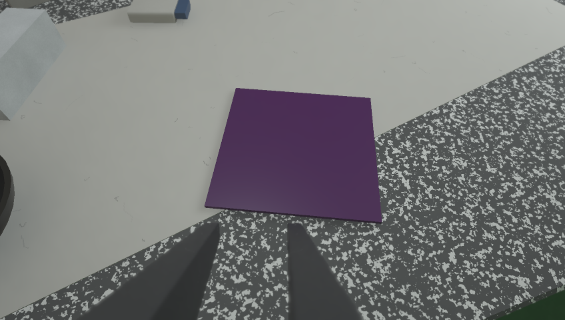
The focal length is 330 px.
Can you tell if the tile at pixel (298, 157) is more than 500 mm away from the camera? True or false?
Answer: false
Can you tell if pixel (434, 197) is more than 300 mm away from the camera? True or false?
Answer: false
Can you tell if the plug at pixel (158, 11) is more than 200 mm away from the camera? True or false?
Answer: true
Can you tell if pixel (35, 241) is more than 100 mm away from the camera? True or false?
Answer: true
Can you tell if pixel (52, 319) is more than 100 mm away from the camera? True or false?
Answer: true
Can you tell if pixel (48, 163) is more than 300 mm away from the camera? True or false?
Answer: false
